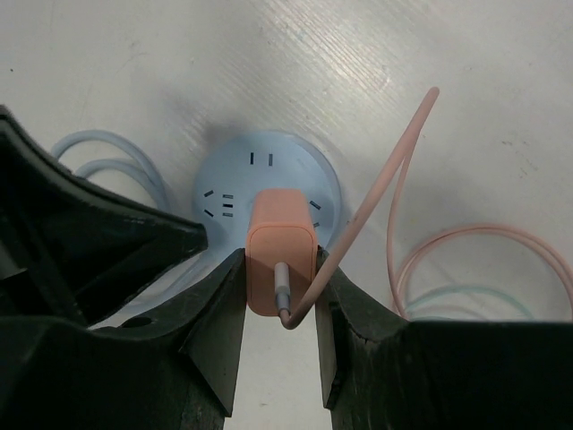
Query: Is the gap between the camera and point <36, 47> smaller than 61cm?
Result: yes
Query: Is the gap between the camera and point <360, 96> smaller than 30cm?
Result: yes
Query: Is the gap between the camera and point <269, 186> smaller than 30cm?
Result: yes
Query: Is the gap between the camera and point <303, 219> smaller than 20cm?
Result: yes
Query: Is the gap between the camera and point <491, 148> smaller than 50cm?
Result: yes
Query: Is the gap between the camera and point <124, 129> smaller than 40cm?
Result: yes
